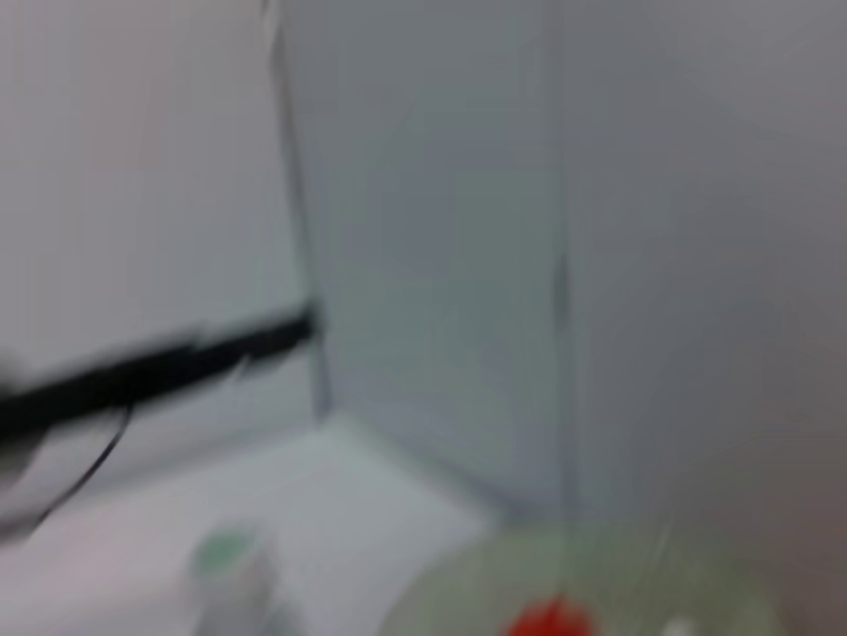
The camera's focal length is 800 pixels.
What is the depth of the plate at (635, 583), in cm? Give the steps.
Actual span ≈ 21.3 cm
Opposite edges: (416, 580), (761, 580)
Span in the image = 761 − 416 = 345 px
Distance = focal length × actual span ÷ span in the image = 800 × 21.3 ÷ 345 = 49.4 cm
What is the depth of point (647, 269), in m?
0.50
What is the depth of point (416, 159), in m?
0.68
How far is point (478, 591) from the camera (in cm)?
53.1
